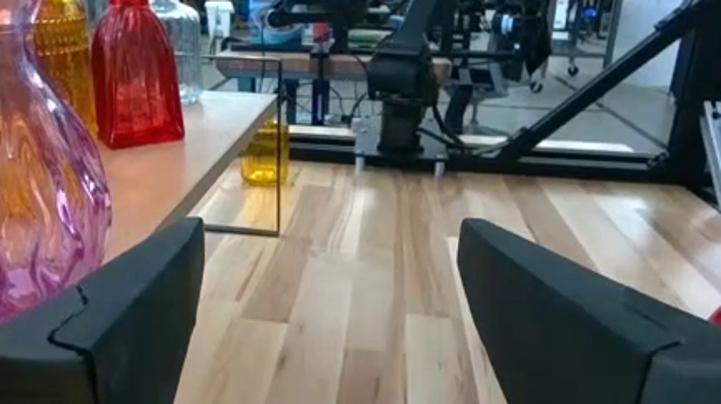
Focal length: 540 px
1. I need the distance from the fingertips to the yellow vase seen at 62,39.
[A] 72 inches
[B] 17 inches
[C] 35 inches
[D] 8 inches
D
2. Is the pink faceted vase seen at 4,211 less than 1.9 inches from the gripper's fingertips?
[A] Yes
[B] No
B
